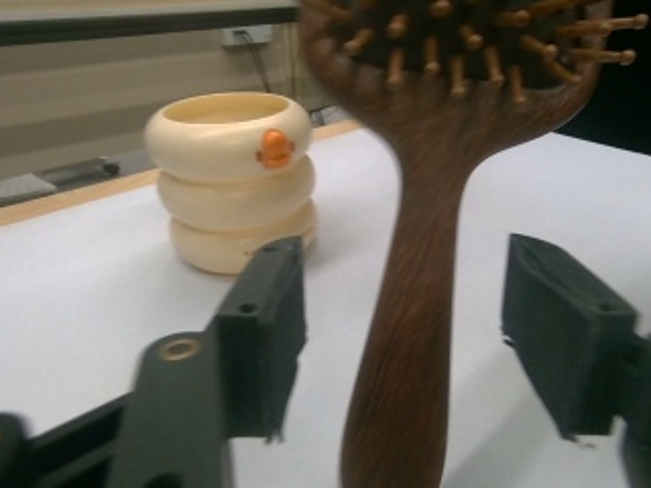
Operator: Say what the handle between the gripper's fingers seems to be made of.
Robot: It seems to be made of dark wood.
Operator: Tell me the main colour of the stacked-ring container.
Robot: The stacked-ring container is mainly cream.
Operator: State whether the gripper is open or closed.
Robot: It is open.
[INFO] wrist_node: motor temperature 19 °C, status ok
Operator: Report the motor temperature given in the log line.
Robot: 19 °C
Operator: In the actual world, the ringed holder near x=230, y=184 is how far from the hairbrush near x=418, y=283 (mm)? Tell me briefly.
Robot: roughly 173 mm
